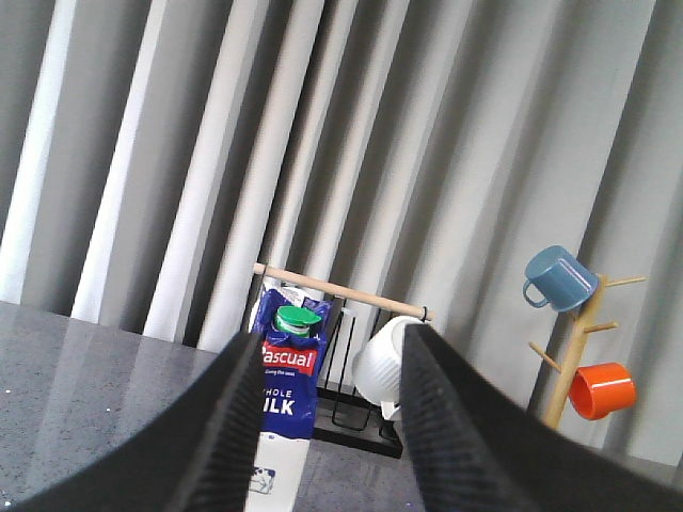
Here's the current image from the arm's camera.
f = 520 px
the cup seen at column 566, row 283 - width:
9.4 cm.
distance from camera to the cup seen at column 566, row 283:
74.6 cm.
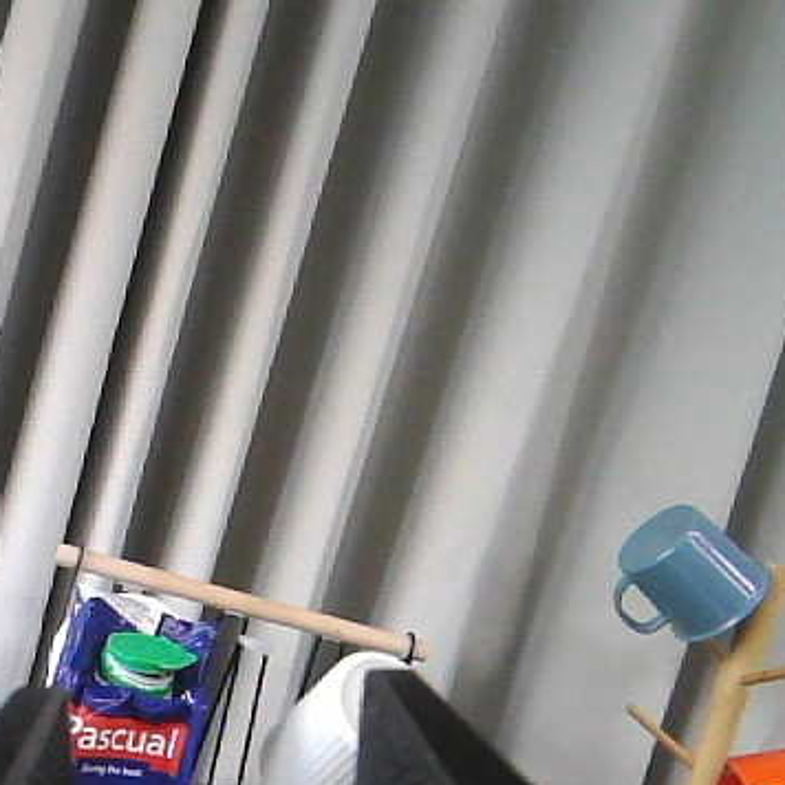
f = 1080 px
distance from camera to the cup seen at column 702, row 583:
74.4 cm.
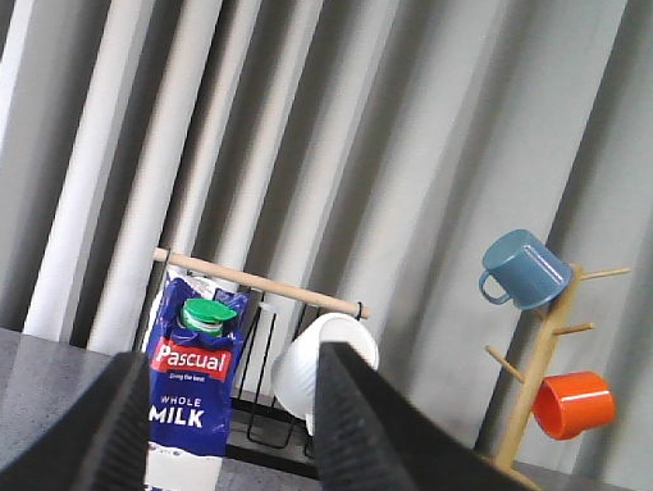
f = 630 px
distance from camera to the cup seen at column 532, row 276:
73.6 cm.
